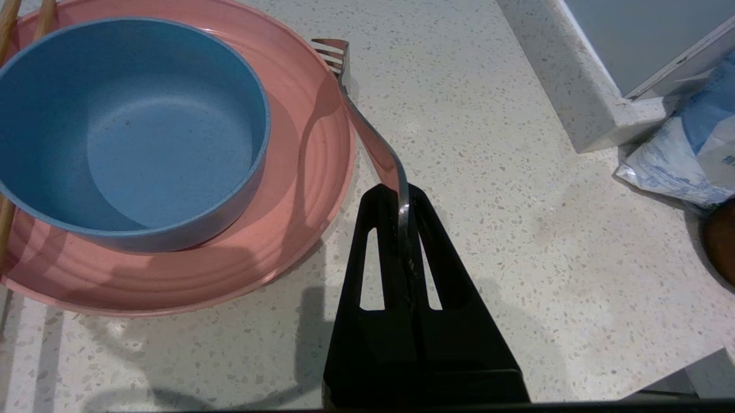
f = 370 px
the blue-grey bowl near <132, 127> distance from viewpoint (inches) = 8
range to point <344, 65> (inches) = 10
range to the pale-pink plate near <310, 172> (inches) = 9
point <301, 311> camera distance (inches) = 8
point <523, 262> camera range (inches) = 10
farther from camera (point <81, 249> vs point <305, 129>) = point <305, 129>
